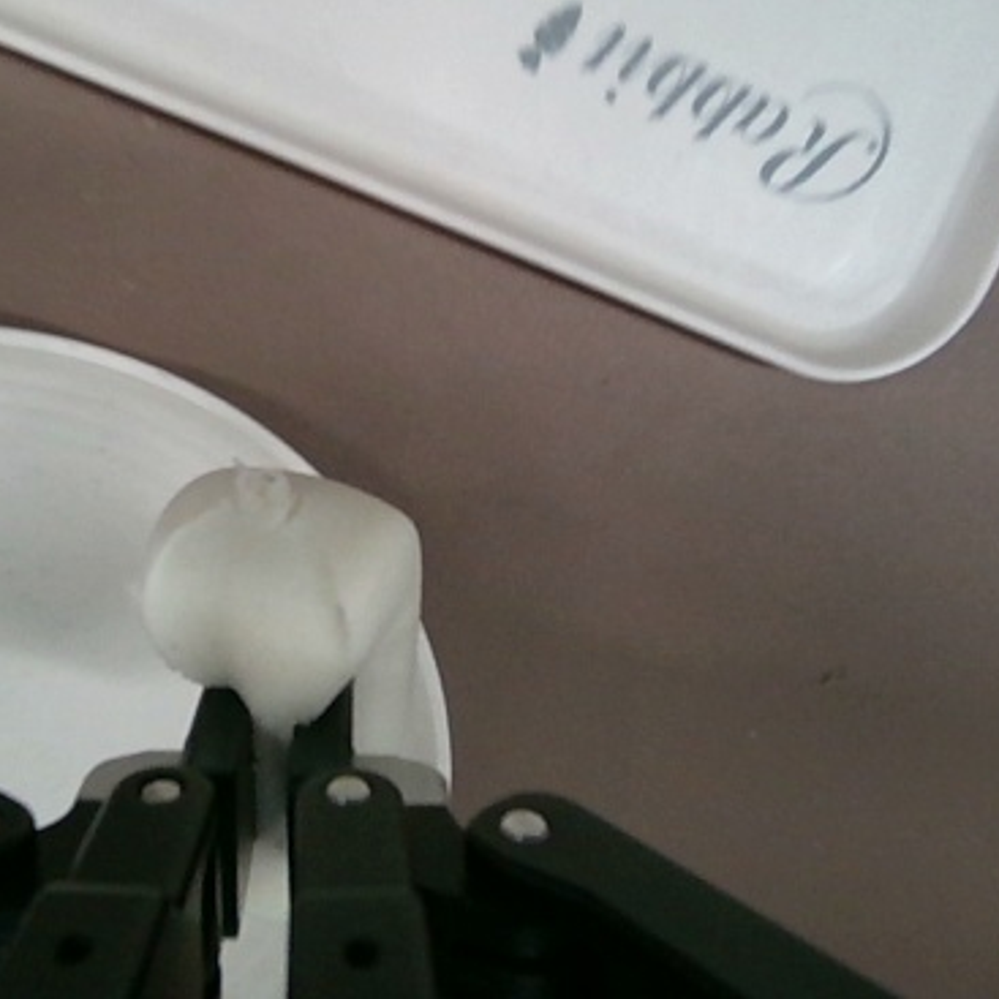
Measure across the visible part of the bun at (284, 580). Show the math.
Physical size ≈ 3.8 cm
Edges: (259, 729), (302, 474)
Size in the image = √((302 - 259)² + (729 - 474)²) = 259 px
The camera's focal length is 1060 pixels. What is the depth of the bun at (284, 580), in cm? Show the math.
Distance = focal length · physical size / size in the image = 1060 · 3.8 / 259 = 15.6 cm
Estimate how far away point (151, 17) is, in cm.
20.3
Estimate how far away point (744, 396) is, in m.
0.239
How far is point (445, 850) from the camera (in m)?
0.114
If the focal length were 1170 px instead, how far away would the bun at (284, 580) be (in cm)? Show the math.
Distance = focal length · physical size / size in the image = 1170 · 3.8 / 259 = 17.2 cm
